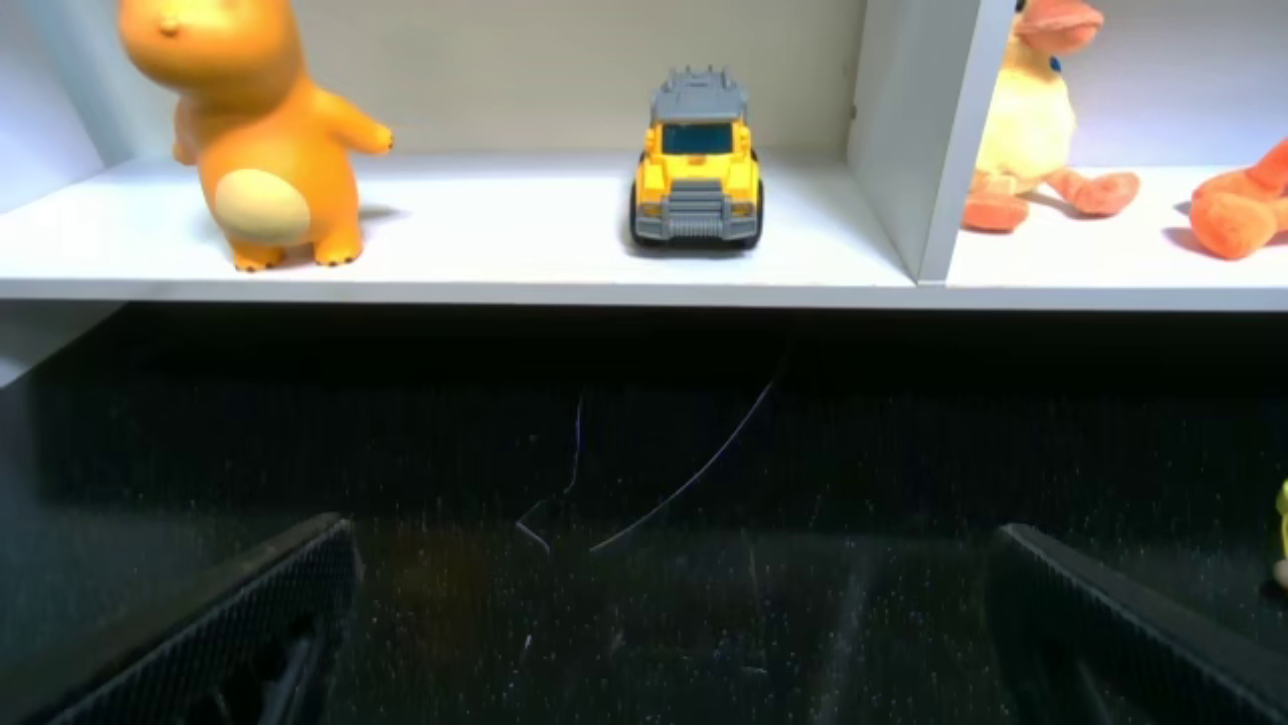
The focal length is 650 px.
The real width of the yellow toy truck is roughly 2.1 inches.
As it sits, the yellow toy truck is 2.6 inches tall.
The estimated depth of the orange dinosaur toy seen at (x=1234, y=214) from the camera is 11.2 inches.
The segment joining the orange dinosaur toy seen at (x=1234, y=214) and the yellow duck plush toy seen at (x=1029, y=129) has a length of 3.7 inches.
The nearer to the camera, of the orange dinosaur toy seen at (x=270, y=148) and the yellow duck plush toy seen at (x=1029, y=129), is the orange dinosaur toy.
